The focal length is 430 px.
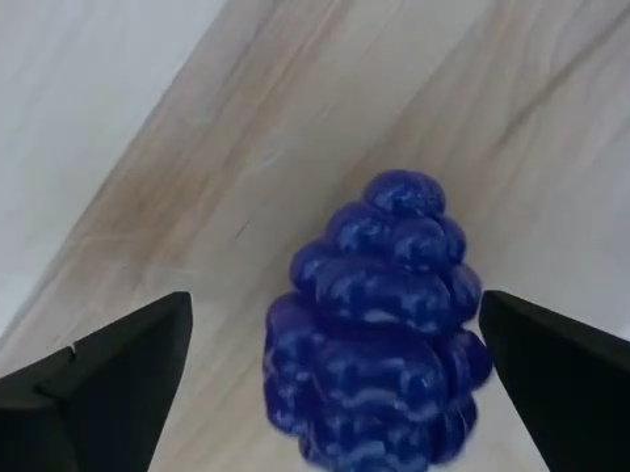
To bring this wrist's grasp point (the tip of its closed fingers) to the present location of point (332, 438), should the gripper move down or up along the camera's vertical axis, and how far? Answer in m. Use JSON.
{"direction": "down", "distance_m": 0.018}

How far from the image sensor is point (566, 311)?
123mm

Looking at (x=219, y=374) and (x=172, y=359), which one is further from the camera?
(x=219, y=374)

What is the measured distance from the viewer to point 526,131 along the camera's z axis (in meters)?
0.106

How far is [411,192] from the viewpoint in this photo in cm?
8.7

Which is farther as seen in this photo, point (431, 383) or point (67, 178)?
point (67, 178)

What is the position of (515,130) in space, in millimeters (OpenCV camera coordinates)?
(49, -26, 106)

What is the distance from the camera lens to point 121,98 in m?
0.098

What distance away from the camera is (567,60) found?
0.102 m

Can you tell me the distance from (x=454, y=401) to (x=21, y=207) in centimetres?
11.0

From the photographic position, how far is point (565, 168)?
11.0cm

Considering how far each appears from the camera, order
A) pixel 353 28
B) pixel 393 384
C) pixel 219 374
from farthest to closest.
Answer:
1. pixel 219 374
2. pixel 353 28
3. pixel 393 384

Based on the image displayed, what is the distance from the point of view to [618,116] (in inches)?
4.20

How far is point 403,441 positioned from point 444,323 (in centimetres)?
2.3

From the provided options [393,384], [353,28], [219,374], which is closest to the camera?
[393,384]

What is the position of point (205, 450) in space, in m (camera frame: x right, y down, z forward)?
(-0.034, 0.067, 0.131)

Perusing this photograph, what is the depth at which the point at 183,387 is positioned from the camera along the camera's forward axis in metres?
0.124

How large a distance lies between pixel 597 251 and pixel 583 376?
0.185ft

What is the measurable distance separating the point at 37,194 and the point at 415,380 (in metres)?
0.099

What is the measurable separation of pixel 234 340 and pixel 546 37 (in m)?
0.109

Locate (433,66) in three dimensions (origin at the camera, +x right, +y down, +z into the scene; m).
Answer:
(0.028, -0.040, 0.100)

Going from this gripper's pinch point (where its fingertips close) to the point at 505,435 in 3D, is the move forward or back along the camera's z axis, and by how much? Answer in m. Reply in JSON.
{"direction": "forward", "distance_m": 0.026}

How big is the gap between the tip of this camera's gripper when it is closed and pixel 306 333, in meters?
0.027

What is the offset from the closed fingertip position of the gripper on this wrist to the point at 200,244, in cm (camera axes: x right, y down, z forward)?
(-3.7, -1.8, 0.0)

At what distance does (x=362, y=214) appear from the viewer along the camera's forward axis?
8.6cm

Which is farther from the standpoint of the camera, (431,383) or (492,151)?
(492,151)

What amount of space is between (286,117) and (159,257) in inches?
1.93
